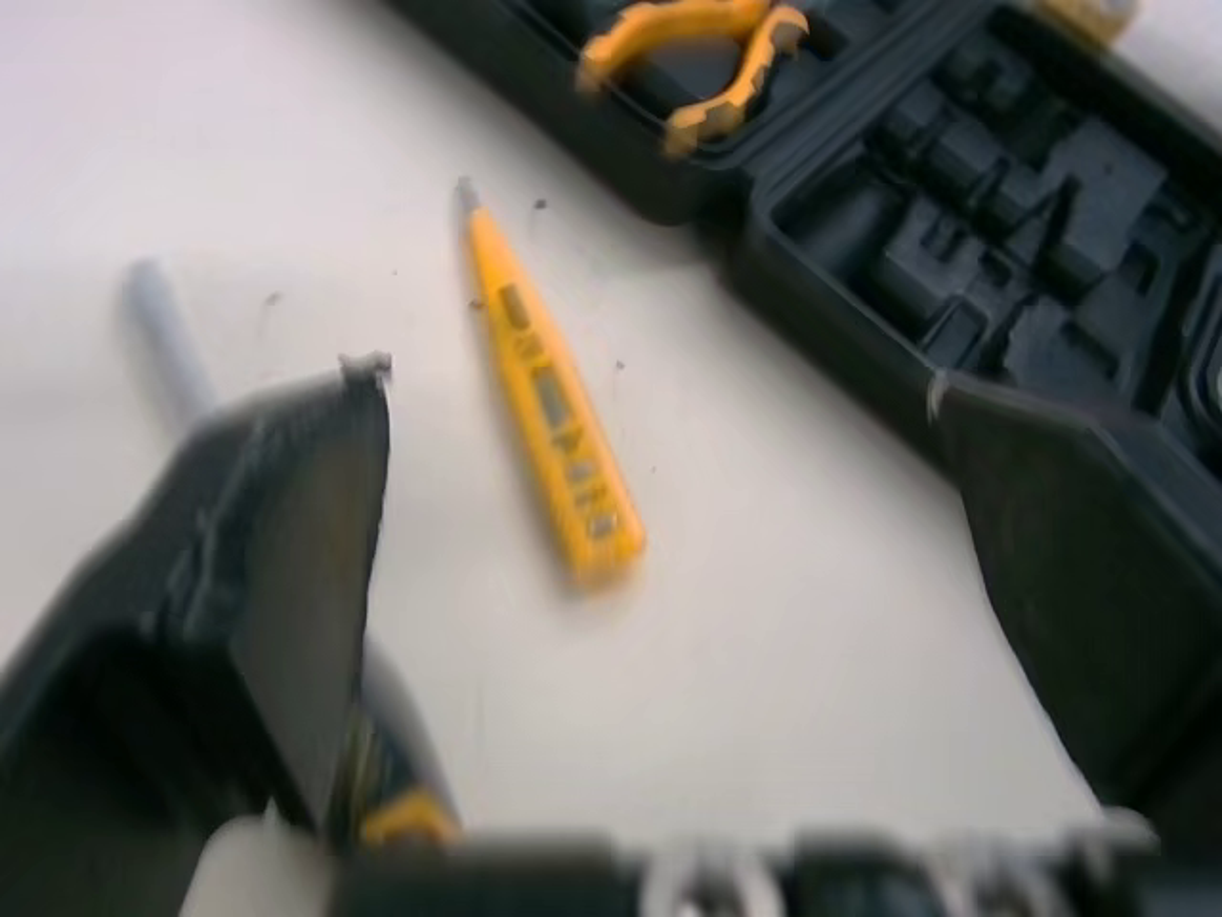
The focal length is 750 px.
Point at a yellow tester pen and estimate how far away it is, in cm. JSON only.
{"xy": [600, 530], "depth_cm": 16.6}
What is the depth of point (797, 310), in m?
0.200
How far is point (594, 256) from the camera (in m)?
0.208
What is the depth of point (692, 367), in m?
0.201
